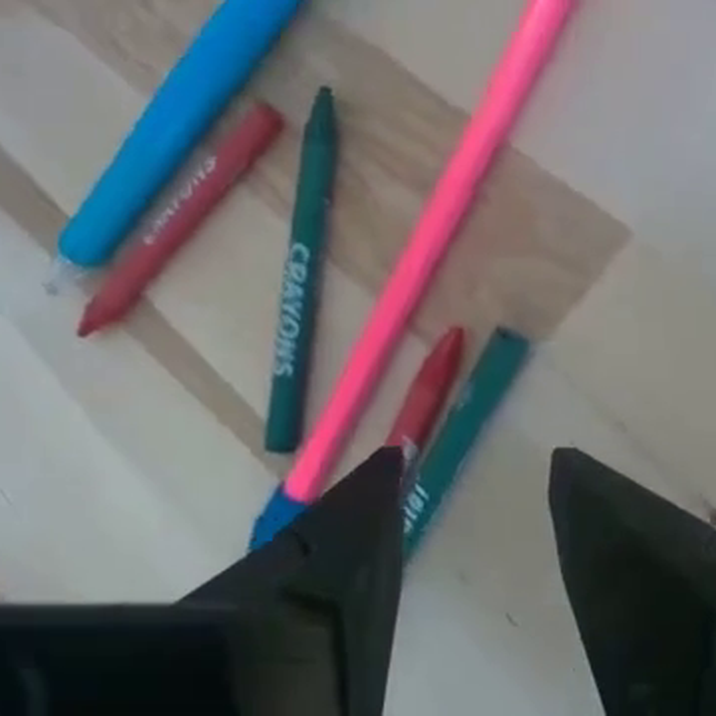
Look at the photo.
### Give me the fingertip distance to the blue pen. Give it in m. A rough figure will do. Digits only.
0.12

### my fingertips and the pink pencil: how far apart? Give it in m. A rough figure will do. Digits only.
0.06

